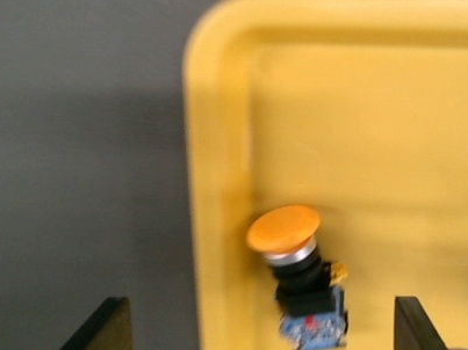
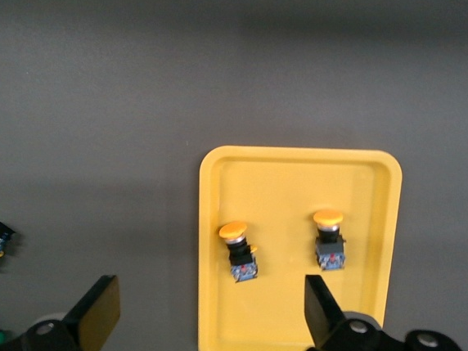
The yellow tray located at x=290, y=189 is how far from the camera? ~452 mm.
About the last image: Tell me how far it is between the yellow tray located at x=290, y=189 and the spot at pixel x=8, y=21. ~451 mm.
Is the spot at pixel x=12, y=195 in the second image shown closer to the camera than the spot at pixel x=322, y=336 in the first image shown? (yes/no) No.
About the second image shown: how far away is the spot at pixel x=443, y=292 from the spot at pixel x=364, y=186 ~209 mm.
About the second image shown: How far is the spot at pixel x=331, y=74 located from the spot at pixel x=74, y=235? ~439 mm.
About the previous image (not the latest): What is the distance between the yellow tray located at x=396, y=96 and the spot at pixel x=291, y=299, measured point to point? ~122 mm.
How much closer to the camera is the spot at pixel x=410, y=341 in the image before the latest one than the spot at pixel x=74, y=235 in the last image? 347 mm.
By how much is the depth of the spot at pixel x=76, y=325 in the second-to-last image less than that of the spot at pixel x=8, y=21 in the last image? 89 mm.
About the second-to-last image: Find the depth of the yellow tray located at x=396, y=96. ~224 mm.
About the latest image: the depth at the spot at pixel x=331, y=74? ~425 mm.
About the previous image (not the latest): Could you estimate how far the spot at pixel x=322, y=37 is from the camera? ~216 mm.
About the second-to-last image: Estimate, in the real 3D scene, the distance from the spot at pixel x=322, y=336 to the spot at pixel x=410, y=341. ~131 mm.
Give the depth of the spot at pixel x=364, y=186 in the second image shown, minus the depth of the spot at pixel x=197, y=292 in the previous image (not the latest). 151 mm.
